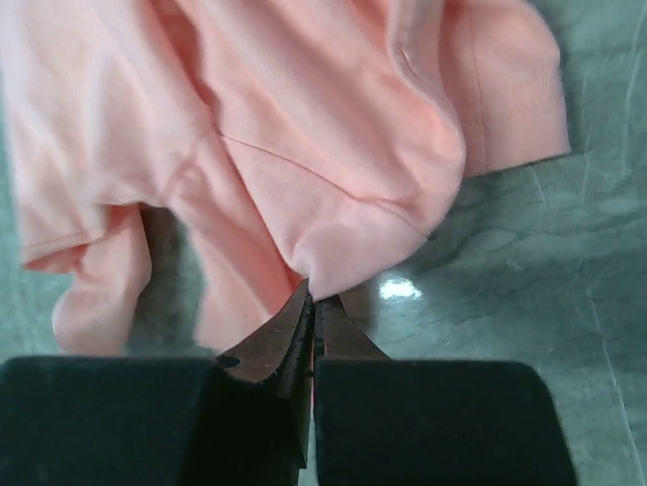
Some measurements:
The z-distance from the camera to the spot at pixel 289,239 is 0.16m.
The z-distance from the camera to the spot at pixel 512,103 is 0.13m.
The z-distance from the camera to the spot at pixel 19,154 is 0.23m.
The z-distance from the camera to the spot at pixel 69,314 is 0.24m.
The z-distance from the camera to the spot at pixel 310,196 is 0.16m.
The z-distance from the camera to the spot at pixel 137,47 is 0.18m.
